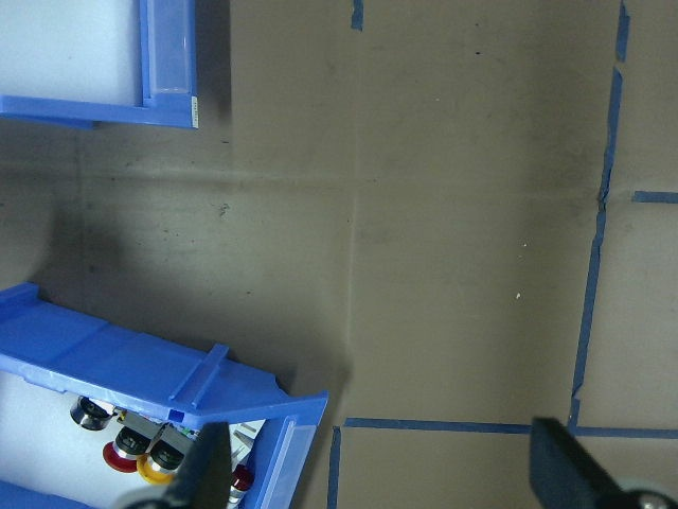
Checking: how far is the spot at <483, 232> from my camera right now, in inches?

17.8 in

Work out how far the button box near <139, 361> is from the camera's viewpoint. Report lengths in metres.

0.409 m

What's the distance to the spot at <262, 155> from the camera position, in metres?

0.438 m

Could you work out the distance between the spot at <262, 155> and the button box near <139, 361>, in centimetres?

20.5 cm

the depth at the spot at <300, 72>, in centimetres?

42.5 cm

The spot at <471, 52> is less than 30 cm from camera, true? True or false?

false

